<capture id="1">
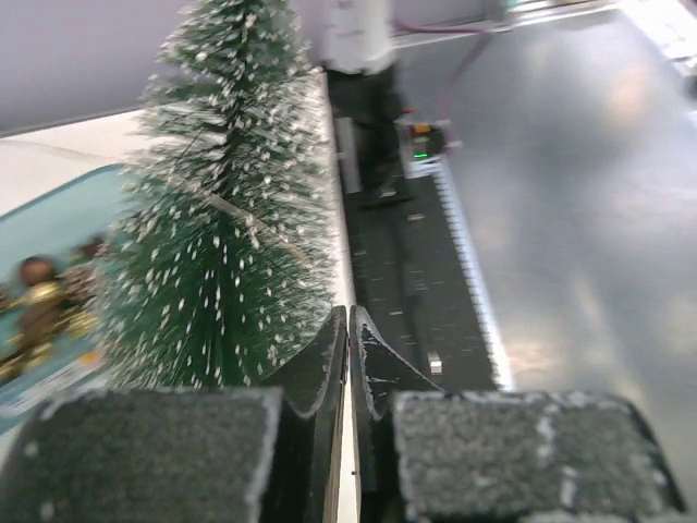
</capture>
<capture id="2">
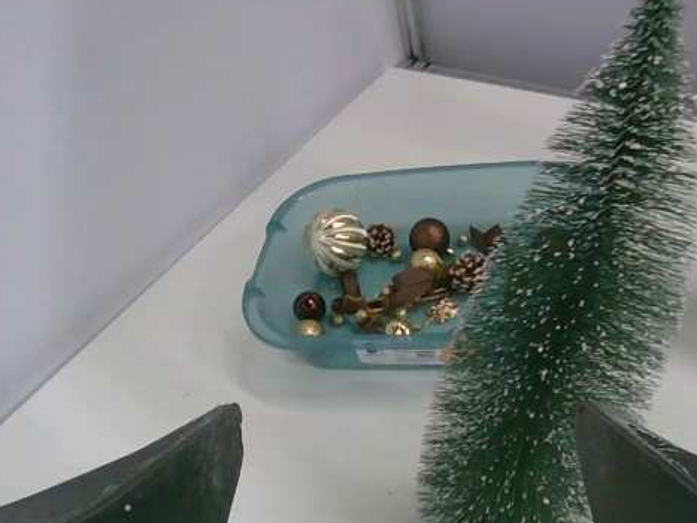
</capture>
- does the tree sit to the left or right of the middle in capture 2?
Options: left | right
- right
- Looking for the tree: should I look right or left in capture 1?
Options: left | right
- left
